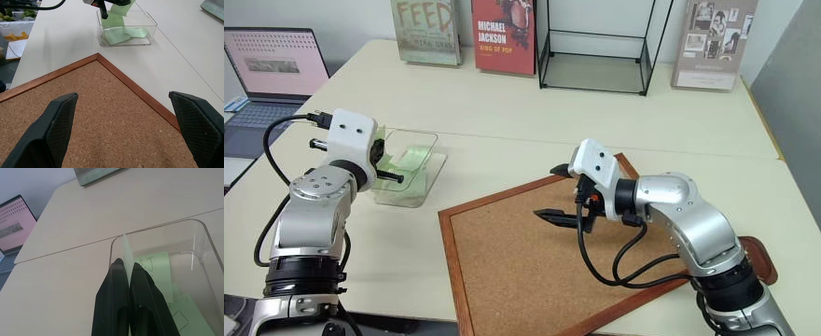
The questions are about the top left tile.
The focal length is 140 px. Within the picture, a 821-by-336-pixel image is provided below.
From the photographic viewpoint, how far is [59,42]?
13.42 inches

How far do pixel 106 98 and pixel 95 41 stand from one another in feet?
0.630

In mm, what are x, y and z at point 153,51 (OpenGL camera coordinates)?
(112, 86, -358)

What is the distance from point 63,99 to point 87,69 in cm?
19.7

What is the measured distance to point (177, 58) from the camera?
1.128ft

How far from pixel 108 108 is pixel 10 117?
0.468 ft

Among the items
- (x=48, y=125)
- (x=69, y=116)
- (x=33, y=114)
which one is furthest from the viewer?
(x=33, y=114)

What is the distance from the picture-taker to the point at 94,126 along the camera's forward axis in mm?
194

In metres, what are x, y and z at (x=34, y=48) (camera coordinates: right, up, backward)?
(-0.180, 0.084, -0.320)

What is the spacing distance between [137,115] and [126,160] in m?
0.067

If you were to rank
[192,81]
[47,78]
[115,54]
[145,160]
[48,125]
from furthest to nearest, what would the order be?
[115,54]
[192,81]
[47,78]
[145,160]
[48,125]

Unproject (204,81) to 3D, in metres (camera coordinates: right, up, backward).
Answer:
(0.201, 0.004, -0.292)

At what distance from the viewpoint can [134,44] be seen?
1.212ft

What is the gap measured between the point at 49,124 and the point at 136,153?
146 millimetres

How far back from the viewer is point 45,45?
1.087 ft

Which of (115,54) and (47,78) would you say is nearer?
(47,78)

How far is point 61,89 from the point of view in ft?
0.766

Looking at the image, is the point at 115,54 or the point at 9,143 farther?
the point at 115,54

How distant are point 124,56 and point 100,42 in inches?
2.93

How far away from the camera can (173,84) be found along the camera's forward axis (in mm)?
279

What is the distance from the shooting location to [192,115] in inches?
3.00

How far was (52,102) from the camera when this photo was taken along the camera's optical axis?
0.077 m

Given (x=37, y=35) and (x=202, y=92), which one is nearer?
(x=202, y=92)
